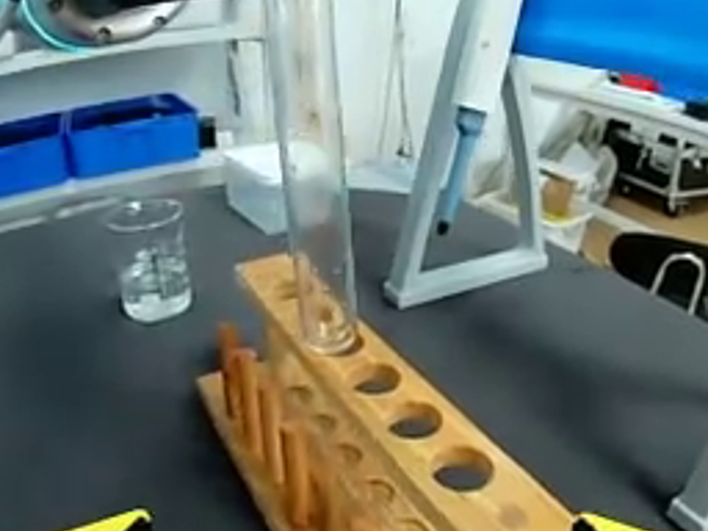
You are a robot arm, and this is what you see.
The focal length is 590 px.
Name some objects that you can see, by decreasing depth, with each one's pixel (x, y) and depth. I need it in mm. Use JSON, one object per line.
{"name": "blue plastic bin", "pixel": [114, 136], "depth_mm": 1570}
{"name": "glass beaker", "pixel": [150, 264], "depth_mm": 422}

